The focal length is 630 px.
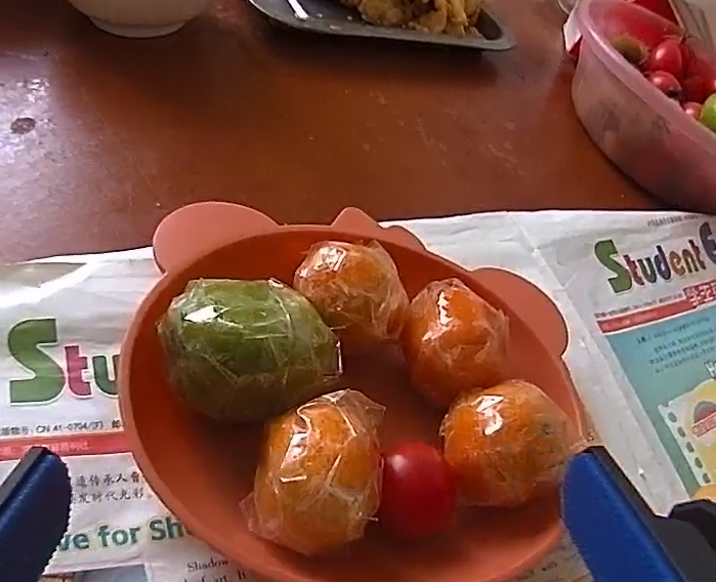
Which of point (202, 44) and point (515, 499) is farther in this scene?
point (202, 44)

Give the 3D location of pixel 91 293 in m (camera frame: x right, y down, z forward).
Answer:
(-0.094, 0.001, 0.210)

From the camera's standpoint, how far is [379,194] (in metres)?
0.303

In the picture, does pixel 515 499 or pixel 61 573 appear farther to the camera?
pixel 515 499

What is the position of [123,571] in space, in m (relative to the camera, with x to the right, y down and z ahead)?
(-0.067, 0.081, 0.161)

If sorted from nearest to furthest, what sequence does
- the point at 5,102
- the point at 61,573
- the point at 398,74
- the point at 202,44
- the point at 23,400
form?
1. the point at 61,573
2. the point at 23,400
3. the point at 5,102
4. the point at 202,44
5. the point at 398,74

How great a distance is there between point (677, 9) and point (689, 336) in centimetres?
31.3

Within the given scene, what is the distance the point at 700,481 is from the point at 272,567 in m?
0.205

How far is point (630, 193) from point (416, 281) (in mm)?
219

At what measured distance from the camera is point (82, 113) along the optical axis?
0.278 metres

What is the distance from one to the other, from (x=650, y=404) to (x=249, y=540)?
0.200 metres

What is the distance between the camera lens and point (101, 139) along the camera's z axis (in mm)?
270

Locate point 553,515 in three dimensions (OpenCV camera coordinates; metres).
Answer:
(0.065, 0.073, 0.191)

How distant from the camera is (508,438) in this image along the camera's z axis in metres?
0.183

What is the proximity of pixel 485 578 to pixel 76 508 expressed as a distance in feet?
0.399

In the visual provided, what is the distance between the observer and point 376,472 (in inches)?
6.55

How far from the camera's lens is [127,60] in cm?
31.5

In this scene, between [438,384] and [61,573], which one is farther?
[438,384]

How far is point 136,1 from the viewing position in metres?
0.296

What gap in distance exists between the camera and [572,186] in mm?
364

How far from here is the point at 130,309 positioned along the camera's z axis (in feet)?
0.701

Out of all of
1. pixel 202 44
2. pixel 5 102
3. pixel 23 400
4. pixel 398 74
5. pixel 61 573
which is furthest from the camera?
pixel 398 74

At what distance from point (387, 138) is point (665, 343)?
184mm
